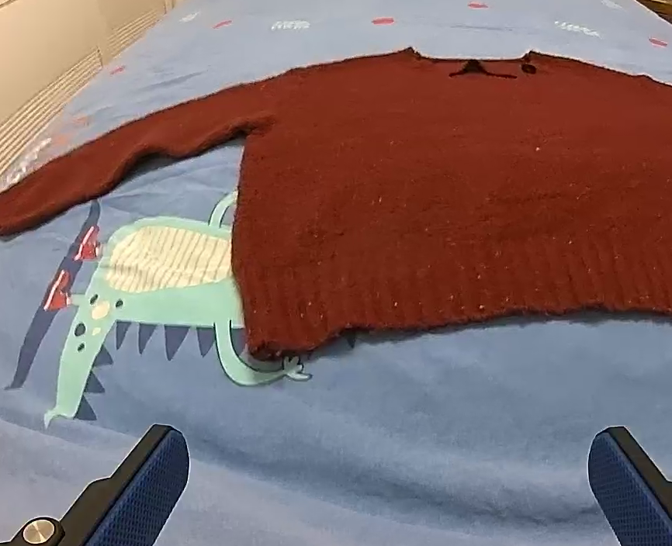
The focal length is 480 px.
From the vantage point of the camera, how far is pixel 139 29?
1.69 meters

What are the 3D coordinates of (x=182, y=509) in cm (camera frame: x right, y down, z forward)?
(-8.6, 12.6, 22.5)

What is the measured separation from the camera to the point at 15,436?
0.874 feet

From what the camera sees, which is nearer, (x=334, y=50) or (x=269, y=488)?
(x=269, y=488)

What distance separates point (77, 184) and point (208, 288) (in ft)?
0.92

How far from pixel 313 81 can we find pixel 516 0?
2.129 ft

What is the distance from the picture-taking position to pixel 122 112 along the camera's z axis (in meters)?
0.64

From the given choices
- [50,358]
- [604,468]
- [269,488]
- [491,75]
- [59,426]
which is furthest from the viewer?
[491,75]

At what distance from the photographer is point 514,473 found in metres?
0.22

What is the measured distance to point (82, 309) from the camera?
35.2 centimetres

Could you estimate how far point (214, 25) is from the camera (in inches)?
36.56

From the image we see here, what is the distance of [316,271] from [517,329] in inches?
5.45

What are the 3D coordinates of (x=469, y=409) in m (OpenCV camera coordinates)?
(0.073, 0.075, 0.247)

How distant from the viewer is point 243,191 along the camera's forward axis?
399mm

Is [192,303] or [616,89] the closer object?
[192,303]

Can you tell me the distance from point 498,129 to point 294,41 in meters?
0.48

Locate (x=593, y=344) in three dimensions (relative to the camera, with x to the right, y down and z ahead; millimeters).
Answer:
(156, 44, 257)

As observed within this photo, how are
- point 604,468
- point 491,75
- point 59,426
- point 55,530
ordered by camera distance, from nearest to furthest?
point 55,530, point 604,468, point 59,426, point 491,75

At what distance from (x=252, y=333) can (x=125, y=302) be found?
12.8cm

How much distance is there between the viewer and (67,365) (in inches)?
12.30

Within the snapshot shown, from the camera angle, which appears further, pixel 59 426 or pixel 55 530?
pixel 59 426

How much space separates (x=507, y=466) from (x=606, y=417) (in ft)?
0.21

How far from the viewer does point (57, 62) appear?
47.56 inches
